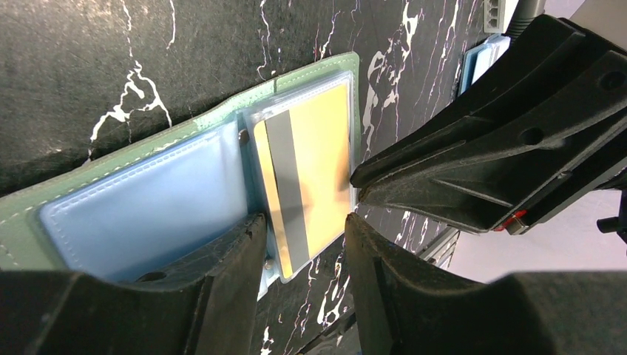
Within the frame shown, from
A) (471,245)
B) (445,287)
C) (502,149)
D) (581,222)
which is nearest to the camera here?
(445,287)

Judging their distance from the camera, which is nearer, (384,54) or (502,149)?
(502,149)

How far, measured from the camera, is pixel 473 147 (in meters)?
0.15

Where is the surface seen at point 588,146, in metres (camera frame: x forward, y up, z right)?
(0.136, 0.015, 0.121)

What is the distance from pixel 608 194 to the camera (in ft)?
1.82

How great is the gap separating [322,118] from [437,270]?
8.5cm

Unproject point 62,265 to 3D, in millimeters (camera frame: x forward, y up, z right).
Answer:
(84, -23, -65)

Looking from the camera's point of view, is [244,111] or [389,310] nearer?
[389,310]

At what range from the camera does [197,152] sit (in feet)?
0.35

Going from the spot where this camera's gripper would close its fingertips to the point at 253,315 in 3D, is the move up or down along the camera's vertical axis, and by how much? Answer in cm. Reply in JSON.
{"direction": "down", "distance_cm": 3.5}

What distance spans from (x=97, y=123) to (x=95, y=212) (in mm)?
24

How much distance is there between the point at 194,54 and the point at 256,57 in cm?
2.7

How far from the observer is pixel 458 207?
0.18 metres

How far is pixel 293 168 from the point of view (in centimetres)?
14.0

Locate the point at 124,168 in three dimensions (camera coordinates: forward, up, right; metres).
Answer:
(0.092, 0.003, -0.053)

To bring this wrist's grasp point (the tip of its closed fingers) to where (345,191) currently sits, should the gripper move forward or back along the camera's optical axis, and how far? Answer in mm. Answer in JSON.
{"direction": "forward", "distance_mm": 28}

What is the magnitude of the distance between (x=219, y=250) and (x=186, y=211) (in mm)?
23

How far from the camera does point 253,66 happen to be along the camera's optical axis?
0.12 meters

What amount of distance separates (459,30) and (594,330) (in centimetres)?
34.6

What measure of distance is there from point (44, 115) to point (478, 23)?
0.41m

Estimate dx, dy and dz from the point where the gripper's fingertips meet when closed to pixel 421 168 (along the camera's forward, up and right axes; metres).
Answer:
(0.005, 0.024, 0.057)

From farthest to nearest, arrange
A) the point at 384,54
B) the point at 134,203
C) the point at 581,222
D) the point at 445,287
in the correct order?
1. the point at 581,222
2. the point at 384,54
3. the point at 134,203
4. the point at 445,287

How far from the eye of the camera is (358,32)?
17.4 centimetres

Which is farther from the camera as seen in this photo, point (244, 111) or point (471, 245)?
point (471, 245)

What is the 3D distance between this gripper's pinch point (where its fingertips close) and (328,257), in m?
0.09

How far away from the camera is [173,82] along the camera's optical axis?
0.328 feet

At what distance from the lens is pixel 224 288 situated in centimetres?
8.2
